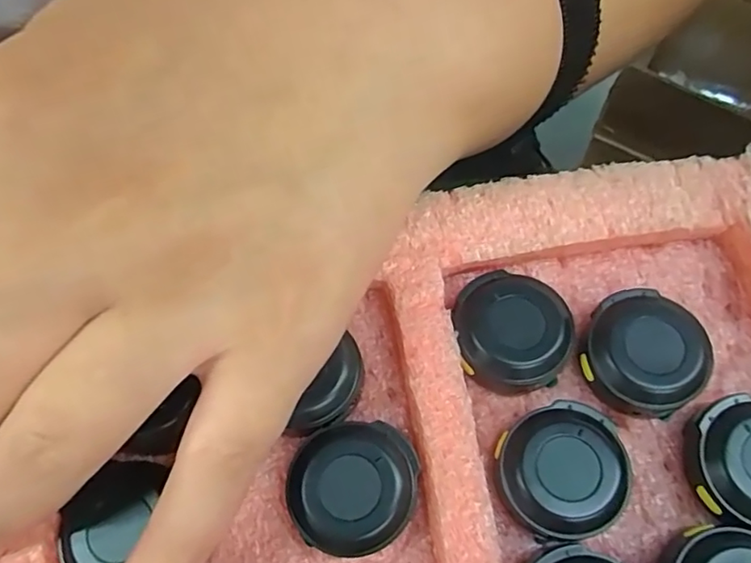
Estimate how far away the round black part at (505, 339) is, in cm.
14.8
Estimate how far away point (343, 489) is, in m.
0.13
